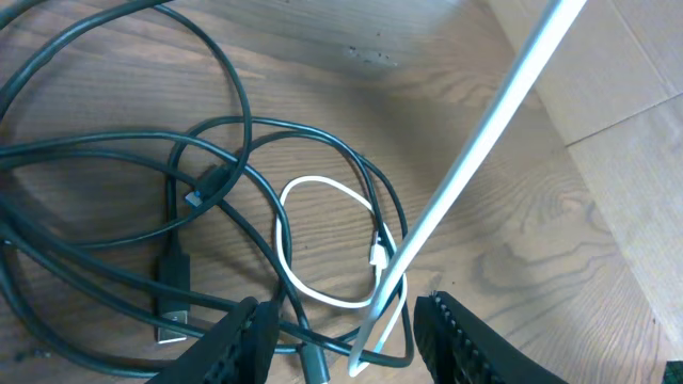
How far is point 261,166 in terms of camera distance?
0.741 ft

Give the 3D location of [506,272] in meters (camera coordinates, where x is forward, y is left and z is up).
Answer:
(0.366, -0.172, -0.084)

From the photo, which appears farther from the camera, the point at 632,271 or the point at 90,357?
the point at 632,271

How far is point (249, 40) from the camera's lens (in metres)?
0.261

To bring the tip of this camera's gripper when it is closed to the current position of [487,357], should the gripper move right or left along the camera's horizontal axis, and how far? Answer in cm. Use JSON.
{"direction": "right", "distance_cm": 2.8}

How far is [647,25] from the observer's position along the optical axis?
566mm

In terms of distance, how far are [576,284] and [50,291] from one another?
1.815 ft

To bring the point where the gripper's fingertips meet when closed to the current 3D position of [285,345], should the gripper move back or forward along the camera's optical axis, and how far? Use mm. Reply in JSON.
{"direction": "forward", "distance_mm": 90}

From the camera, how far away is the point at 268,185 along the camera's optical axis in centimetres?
21.4

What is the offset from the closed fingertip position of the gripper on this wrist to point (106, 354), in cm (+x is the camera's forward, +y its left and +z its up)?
(4.7, 9.8, -3.4)

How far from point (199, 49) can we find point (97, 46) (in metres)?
0.058

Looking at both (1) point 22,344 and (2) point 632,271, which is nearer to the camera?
(1) point 22,344

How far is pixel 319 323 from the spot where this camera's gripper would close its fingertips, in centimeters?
12.3

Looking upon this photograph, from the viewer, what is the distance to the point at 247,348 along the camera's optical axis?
0.264ft

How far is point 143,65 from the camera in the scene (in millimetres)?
200

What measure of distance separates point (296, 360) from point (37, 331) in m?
0.116

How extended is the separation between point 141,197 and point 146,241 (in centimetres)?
2.3

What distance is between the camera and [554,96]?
2.205 ft

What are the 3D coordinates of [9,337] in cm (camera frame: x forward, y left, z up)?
(12.7, 12.4, -5.4)

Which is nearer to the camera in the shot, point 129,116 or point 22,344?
point 22,344

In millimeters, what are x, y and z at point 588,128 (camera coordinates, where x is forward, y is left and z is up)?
(635, -452, 120)

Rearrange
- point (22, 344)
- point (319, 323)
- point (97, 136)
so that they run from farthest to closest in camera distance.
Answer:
1. point (319, 323)
2. point (97, 136)
3. point (22, 344)

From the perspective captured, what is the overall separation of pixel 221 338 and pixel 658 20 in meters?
0.785

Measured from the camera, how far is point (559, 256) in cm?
46.9

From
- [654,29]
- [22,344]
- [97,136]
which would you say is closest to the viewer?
[22,344]

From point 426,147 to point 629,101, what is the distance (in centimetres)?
47.9

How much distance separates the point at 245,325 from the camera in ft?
0.283
